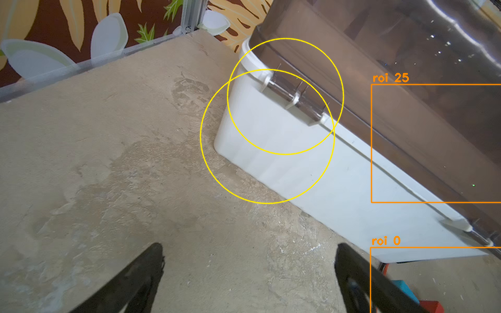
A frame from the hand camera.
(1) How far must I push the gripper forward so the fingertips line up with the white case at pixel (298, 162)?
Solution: about 10.4 centimeters
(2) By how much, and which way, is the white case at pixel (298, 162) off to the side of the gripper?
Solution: right 5.6 centimeters
